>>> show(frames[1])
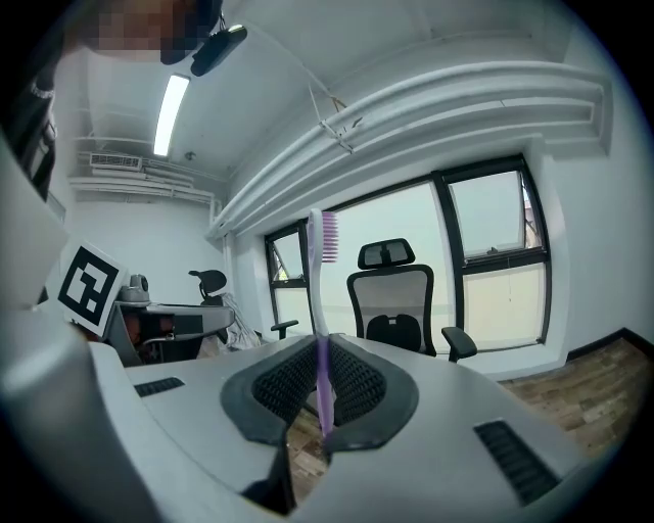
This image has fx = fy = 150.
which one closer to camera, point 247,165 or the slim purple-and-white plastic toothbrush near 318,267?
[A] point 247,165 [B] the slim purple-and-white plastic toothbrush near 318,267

B

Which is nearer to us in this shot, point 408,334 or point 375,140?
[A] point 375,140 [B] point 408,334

B

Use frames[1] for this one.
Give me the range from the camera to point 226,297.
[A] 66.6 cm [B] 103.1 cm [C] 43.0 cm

B

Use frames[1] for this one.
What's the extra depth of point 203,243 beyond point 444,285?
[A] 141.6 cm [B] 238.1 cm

A

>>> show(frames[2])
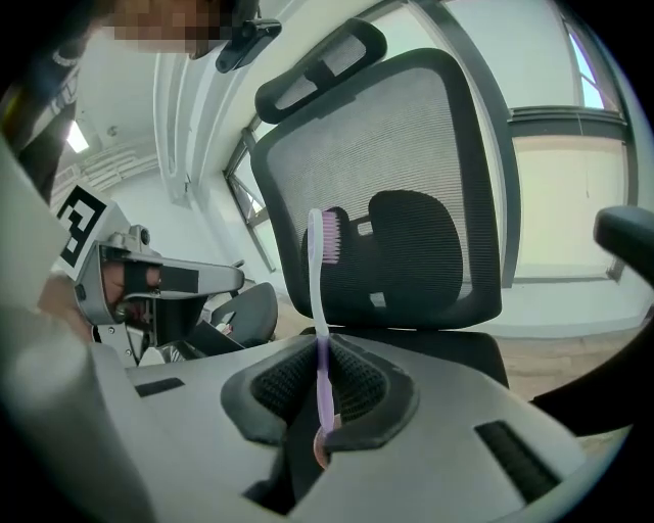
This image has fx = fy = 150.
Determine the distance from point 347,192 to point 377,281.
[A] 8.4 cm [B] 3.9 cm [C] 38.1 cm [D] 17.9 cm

D

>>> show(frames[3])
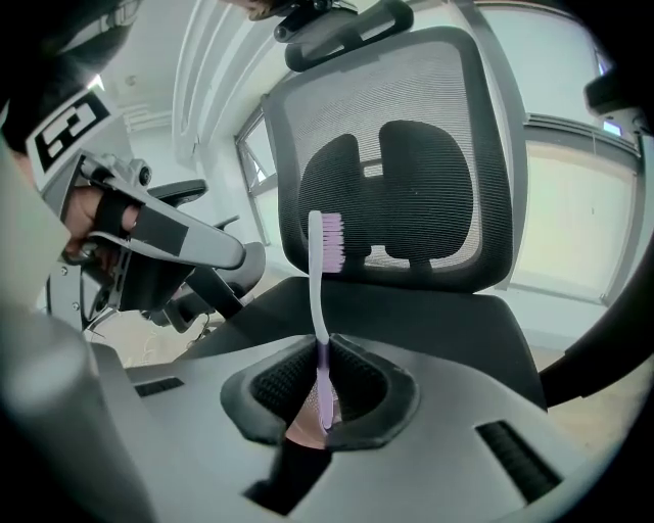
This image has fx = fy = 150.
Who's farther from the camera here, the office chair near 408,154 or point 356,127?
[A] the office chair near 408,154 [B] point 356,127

B

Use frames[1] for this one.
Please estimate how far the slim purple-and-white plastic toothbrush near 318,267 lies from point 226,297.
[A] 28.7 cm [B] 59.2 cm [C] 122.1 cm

C

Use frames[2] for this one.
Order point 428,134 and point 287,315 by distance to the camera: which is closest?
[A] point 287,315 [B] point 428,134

B

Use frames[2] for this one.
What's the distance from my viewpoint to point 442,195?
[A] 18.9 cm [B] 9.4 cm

A

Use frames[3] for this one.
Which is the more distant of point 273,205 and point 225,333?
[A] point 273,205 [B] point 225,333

A

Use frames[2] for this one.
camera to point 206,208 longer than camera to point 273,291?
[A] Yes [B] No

A

